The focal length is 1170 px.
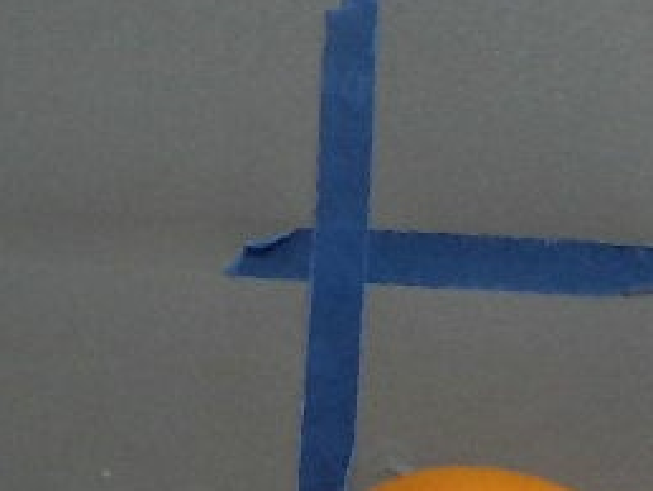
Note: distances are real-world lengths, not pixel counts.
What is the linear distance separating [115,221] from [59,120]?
2.3 centimetres

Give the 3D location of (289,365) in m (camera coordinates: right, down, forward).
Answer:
(-0.007, 0.023, 0.223)

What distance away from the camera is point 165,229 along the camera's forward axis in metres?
0.23

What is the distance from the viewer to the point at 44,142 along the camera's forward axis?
0.23 m

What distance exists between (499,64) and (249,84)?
49 mm

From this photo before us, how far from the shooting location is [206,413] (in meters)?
0.22

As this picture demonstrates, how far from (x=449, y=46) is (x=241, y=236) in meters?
0.06

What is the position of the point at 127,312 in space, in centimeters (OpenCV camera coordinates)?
(-3.8, 1.3, 22.4)

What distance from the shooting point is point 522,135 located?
0.738 ft

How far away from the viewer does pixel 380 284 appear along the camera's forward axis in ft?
0.73

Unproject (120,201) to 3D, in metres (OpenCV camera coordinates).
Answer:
(-0.040, -0.009, 0.226)

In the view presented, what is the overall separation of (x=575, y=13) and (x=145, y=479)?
121mm

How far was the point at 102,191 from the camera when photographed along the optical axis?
22.6 centimetres

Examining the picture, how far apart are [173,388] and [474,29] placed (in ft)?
0.30

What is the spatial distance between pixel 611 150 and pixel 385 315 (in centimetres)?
5.3

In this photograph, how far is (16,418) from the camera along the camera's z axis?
0.22 metres

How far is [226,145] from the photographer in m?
0.23

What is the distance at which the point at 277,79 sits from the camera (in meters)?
0.23
